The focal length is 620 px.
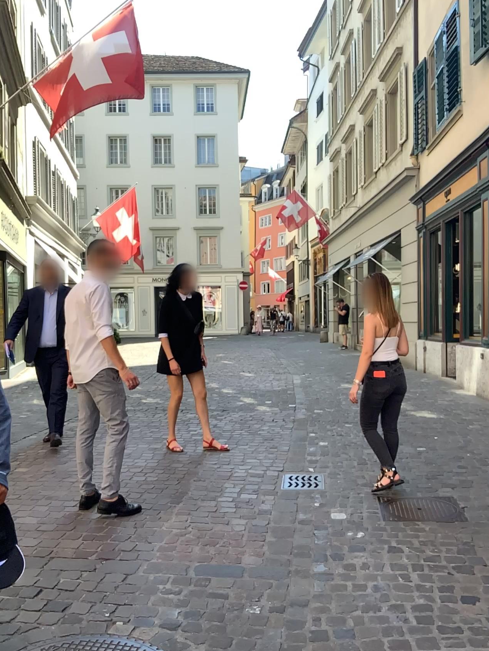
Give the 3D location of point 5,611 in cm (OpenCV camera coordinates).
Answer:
(-104, 124, 270)

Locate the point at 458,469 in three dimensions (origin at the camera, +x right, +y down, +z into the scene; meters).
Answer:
(1.63, 1.10, 4.70)

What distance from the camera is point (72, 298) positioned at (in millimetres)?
3930

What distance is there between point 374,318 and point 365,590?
203 cm

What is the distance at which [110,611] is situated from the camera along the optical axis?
269cm

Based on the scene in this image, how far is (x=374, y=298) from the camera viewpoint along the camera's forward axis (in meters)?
4.34

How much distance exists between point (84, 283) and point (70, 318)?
0.80ft

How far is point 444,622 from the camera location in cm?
253

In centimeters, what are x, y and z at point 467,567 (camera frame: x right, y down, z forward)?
(111, 121, 305)

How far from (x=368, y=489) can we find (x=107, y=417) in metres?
1.92

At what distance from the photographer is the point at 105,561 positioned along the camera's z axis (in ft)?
10.6

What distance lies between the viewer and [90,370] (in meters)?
3.99

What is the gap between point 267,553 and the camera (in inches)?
131

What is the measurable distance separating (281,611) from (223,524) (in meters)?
1.10

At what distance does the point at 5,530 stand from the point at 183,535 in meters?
1.86

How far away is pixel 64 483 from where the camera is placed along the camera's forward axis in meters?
4.60

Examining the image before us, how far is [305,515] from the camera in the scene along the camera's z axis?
390 centimetres
